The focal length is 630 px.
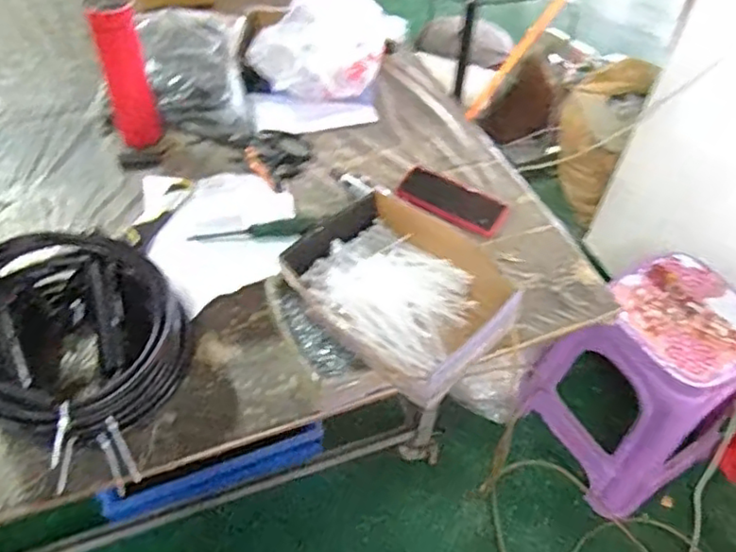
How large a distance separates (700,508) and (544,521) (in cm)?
36.1

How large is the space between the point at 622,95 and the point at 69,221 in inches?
63.58

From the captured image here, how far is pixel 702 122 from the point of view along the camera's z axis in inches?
52.84

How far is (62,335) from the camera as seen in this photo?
769 millimetres

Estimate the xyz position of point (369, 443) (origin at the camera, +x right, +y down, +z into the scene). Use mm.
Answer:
(4, 390, 1463)

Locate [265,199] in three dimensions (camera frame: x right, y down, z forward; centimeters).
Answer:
(-15.3, -11.4, 94.6)

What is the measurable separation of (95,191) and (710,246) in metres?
1.271

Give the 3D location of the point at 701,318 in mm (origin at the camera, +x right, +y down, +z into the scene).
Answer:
(682, 86, 1274)

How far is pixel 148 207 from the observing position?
0.923 metres

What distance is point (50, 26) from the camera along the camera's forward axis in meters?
1.252

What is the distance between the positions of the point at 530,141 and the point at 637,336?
109.5 cm

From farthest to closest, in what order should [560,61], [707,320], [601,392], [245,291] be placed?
[560,61] → [601,392] → [707,320] → [245,291]

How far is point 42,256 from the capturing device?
75.6 cm

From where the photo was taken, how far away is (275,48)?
1035mm

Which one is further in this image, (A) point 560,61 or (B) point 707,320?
(A) point 560,61

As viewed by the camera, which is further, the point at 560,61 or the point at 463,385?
the point at 560,61

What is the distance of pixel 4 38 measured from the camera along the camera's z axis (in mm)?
1215

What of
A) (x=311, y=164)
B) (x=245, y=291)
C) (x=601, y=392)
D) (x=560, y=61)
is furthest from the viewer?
(x=560, y=61)

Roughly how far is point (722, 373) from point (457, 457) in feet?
1.973

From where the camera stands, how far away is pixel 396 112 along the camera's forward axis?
1.121 meters

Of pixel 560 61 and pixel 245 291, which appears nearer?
pixel 245 291

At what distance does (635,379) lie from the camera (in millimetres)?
1262

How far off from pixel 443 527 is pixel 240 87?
41.06 inches
